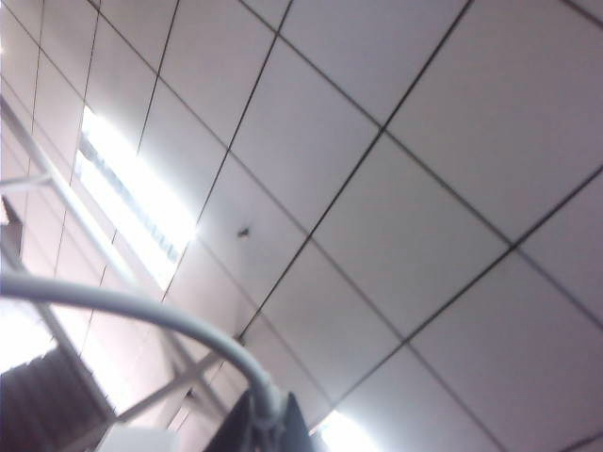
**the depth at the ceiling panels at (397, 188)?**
roughly 57.6 inches

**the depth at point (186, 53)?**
roughly 75.0 inches

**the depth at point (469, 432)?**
roughly 60.2 inches

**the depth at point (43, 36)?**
roughly 102.5 inches

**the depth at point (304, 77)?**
roughly 61.9 inches

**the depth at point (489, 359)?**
roughly 55.7 inches

